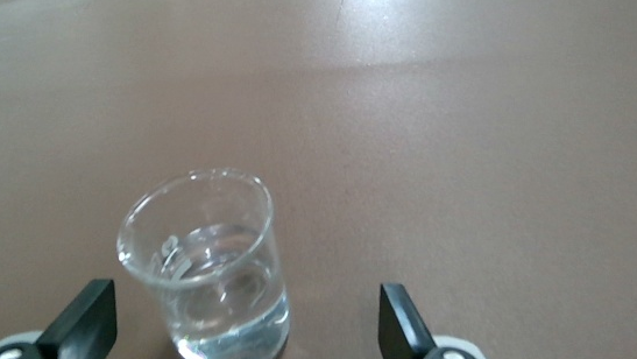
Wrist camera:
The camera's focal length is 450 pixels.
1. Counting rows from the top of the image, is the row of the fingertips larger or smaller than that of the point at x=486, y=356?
Smaller.
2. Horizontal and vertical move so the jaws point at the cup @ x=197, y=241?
20 mm to the left, then 17 mm up.
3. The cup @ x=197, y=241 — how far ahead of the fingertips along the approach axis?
6 mm.
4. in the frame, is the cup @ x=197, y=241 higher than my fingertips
Yes.
